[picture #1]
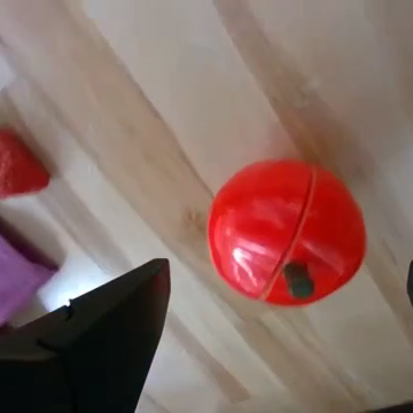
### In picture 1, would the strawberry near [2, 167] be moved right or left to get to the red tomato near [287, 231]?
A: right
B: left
A

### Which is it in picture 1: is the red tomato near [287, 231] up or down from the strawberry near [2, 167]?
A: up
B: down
B

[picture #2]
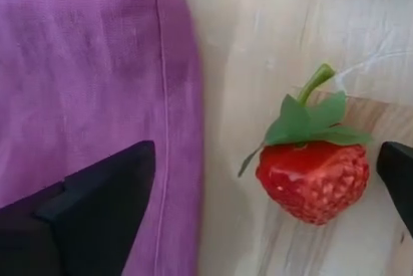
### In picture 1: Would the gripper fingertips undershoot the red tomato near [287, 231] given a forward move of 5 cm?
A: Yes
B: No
B

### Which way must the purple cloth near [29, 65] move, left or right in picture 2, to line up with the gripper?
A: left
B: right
B

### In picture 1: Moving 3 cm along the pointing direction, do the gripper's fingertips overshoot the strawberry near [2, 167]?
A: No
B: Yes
A

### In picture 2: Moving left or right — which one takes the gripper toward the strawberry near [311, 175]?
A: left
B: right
B

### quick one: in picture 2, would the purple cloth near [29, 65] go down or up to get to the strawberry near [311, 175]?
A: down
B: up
A

